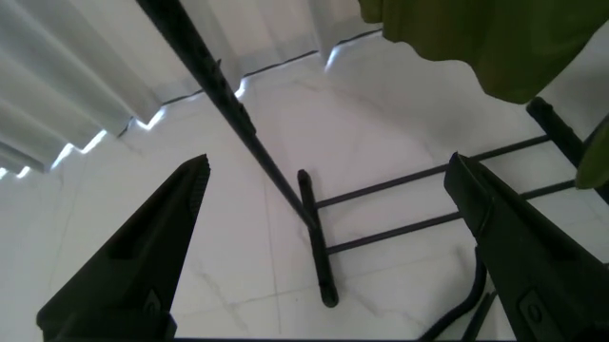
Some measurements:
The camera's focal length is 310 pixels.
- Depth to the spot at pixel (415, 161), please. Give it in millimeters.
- 916 mm
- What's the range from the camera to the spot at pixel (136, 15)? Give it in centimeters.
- 104.3 cm
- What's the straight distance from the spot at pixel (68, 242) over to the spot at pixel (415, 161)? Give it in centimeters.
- 124.0 cm
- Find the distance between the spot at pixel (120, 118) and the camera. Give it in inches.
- 52.1 in
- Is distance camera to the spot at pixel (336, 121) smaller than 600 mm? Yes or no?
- no
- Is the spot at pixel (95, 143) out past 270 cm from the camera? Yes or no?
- no
